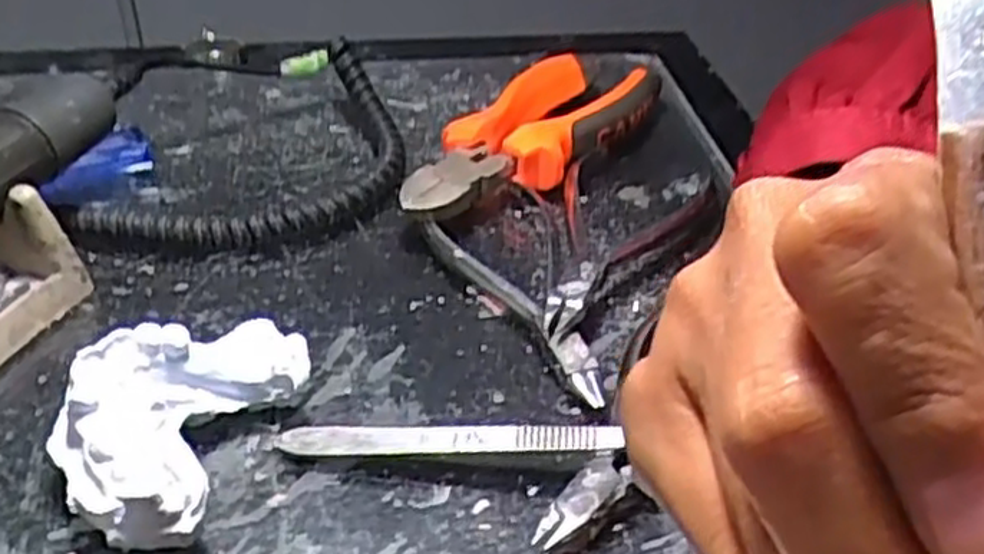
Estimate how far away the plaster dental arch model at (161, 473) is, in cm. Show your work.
Edge pixels: (68, 374), (311, 372)
Physical size across the view ≈ 6.7 cm
Size in pixels = √((311 − 68)² + (374 − 372)²) = 243 px
Focal length ≈ 970 px
Depth = focal length × physical size ÷ size in pixels = 970 × 6.7 ÷ 243 = 26.7 cm
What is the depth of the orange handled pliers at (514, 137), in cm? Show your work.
Edge pixels: (428, 220), (645, 66)
Physical size across the view ≈ 11.4 cm
Size in pixels = √((645 − 428)² + (220 − 66)²) = 266 px
Depth = focal length × physical size ÷ size in pixels = 970 × 11.4 ÷ 266 = 41.6 cm
